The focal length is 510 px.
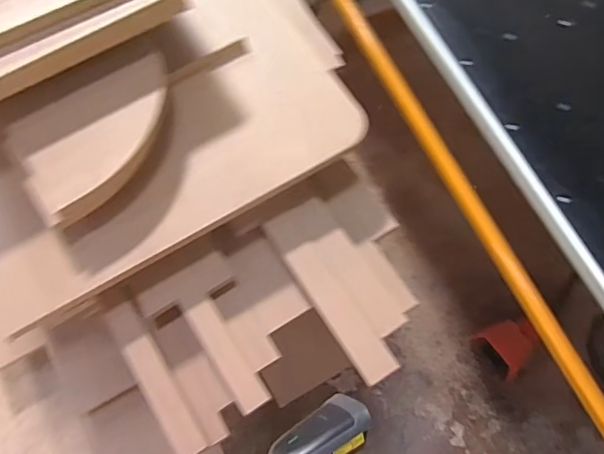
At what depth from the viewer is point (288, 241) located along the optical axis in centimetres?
81.3

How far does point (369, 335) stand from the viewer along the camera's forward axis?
73.0cm

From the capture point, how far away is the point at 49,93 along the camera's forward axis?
0.770m

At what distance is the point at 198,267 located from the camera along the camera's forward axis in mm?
810

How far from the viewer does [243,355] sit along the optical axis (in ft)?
2.469

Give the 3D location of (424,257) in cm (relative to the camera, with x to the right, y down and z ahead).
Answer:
(40.5, 10.3, 163.3)

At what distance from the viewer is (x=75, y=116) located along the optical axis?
78.2cm

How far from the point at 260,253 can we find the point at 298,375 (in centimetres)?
53.6

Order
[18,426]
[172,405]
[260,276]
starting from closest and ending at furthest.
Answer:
[172,405] < [260,276] < [18,426]

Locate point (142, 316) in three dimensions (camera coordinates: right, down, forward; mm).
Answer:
(-241, 139, 783)

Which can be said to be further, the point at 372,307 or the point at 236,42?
the point at 236,42

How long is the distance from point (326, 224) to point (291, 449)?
1.423 ft

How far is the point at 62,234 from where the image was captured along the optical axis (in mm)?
740

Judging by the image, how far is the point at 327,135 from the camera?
2.605 feet

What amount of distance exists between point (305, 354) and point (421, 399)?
46.1 cm

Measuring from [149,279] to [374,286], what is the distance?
1.138 feet

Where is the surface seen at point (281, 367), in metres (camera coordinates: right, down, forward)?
(-0.048, 0.349, 1.231)

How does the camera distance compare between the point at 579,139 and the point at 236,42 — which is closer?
the point at 579,139

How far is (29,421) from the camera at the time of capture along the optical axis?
1.629 metres

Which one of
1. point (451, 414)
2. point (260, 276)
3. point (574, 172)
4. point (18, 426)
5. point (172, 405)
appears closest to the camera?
point (574, 172)

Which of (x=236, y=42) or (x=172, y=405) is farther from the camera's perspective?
(x=236, y=42)

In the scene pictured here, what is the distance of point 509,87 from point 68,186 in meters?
0.638

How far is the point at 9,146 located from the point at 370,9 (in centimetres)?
74.3
